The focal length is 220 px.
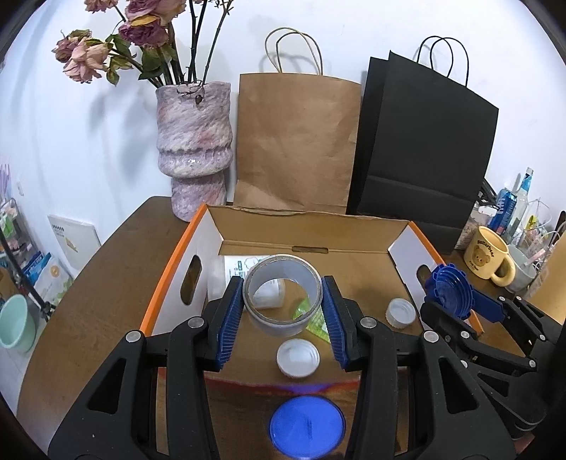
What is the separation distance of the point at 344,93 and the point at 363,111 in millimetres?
46

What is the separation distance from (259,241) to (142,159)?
352 mm

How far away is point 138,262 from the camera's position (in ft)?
0.904

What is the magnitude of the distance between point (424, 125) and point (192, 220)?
1.169ft

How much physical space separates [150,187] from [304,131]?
0.383 metres

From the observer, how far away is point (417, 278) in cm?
26.4

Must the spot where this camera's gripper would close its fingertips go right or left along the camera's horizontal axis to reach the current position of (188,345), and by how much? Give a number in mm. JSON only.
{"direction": "left", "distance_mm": 30}

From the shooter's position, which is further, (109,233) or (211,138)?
(109,233)

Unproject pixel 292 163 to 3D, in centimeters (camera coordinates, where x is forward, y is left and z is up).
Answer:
(34.4, -1.8, 9.9)

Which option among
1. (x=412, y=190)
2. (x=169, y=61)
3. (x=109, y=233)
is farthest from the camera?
(x=109, y=233)

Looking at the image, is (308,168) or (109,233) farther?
(109,233)

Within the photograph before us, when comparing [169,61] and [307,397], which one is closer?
[307,397]

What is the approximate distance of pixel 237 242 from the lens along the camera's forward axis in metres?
0.331

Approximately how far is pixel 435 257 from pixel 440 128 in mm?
199

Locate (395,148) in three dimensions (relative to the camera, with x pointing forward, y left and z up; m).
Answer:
(0.278, -0.168, 0.112)

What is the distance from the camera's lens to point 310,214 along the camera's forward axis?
12.07 inches

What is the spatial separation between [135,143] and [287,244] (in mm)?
415

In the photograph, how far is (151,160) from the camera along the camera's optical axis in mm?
419

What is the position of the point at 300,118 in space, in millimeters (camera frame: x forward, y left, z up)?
(312, -30, 165)

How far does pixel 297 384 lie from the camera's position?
16.5 cm

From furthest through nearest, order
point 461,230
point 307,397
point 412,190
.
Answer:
1. point 461,230
2. point 412,190
3. point 307,397

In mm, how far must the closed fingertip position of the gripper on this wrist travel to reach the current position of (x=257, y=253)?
194

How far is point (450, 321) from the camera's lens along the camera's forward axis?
0.339 ft

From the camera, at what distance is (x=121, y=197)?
0.479 metres

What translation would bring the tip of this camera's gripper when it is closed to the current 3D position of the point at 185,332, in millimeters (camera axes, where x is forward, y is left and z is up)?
(-66, 34, -3)

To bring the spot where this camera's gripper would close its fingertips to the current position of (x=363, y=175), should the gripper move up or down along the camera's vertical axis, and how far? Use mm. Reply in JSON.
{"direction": "up", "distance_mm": 110}

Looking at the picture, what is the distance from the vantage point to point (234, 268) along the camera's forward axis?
9.14 inches
